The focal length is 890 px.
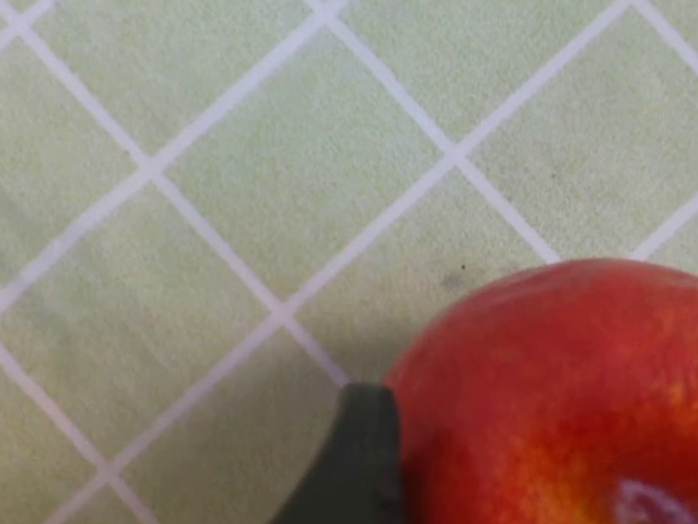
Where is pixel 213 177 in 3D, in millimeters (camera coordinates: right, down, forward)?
(-27, -17, 179)

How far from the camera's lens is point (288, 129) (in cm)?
17.9

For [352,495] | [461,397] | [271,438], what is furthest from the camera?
[271,438]

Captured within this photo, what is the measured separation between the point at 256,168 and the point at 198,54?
2.6cm

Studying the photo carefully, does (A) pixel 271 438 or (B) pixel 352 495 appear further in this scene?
(A) pixel 271 438

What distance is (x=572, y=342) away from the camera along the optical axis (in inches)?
3.99

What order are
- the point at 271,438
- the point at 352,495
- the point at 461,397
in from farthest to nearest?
1. the point at 271,438
2. the point at 461,397
3. the point at 352,495

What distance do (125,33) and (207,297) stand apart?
0.183 ft

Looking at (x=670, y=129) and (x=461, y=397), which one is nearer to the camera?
(x=461, y=397)

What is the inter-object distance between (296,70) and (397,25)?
22mm

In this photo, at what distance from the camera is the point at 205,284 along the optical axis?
0.582ft

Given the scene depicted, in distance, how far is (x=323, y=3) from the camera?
180 mm

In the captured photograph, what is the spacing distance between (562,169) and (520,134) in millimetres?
11

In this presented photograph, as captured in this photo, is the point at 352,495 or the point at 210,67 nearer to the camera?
the point at 352,495

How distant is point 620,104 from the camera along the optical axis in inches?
6.97

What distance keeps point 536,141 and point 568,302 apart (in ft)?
0.255

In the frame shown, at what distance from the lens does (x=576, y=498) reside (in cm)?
9.7

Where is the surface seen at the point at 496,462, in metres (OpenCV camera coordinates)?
(0.016, 0.022, 0.098)

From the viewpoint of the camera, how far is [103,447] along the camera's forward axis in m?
0.176

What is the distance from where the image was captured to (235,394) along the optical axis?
176 mm

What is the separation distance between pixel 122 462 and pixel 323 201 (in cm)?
6.5

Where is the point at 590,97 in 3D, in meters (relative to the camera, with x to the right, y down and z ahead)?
(0.047, -0.032, 0.177)

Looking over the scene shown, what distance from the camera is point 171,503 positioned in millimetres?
176
